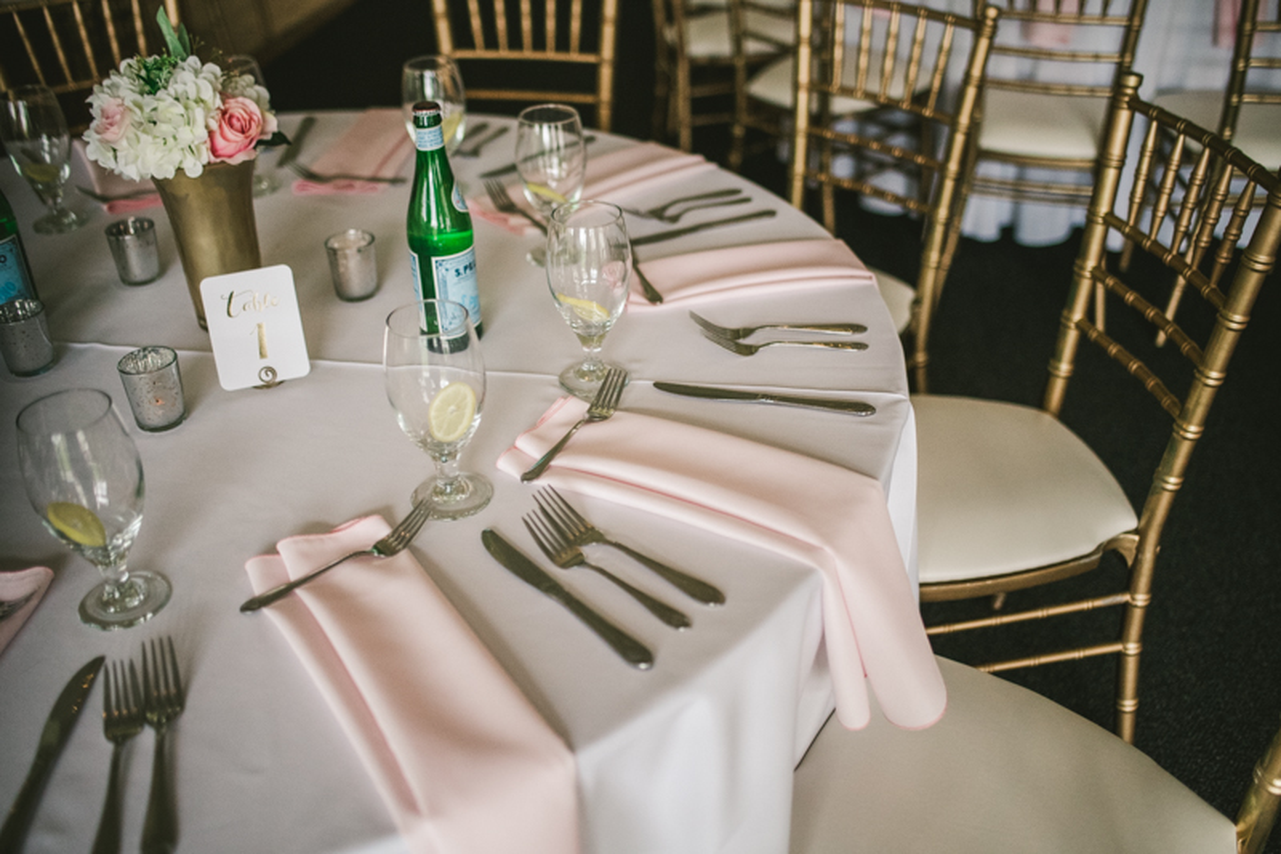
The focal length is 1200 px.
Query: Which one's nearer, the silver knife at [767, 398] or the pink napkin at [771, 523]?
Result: Closer: the pink napkin
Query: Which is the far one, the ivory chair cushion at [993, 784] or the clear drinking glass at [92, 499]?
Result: That would be the ivory chair cushion.
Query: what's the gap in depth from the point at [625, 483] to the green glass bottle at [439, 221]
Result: Depth difference is 8.0 in.
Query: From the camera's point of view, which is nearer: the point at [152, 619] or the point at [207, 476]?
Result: The closer one is the point at [152, 619].
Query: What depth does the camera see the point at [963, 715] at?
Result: I'd say 47.6 in.
